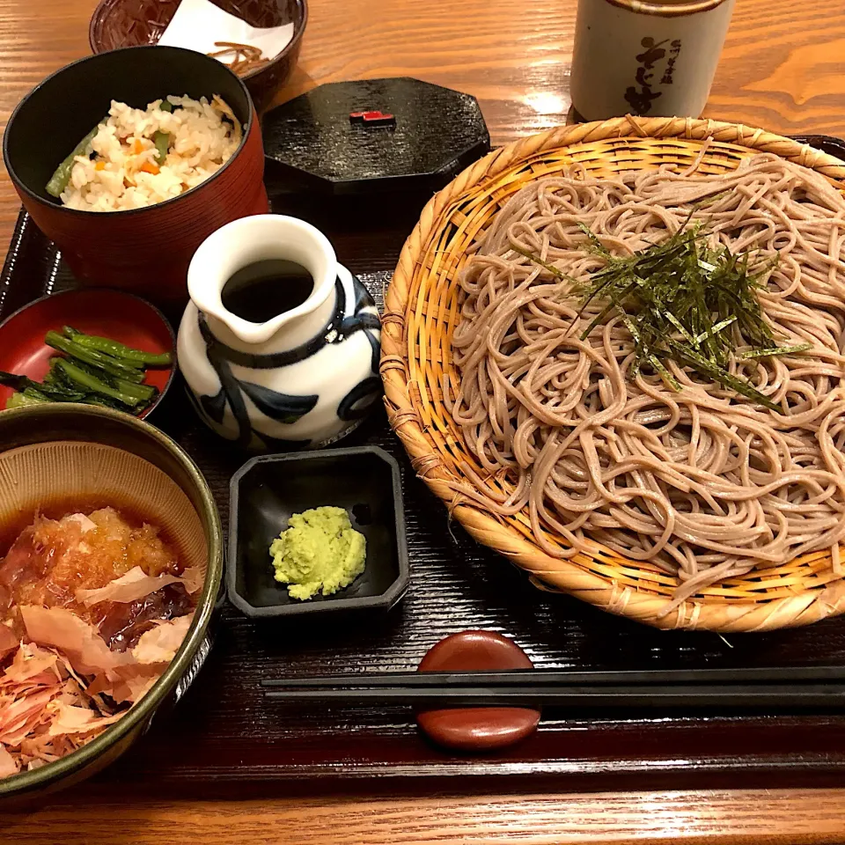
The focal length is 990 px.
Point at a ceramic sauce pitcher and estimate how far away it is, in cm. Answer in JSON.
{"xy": [277, 337], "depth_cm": 40.5}
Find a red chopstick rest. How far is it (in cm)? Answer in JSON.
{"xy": [476, 717], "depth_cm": 38.1}
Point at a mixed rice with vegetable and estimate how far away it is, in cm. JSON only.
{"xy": [147, 154], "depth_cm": 48.1}
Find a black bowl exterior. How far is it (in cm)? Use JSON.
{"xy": [94, 99], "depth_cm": 48.7}
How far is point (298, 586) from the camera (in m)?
0.399
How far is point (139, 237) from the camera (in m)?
0.432
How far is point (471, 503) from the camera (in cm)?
40.0
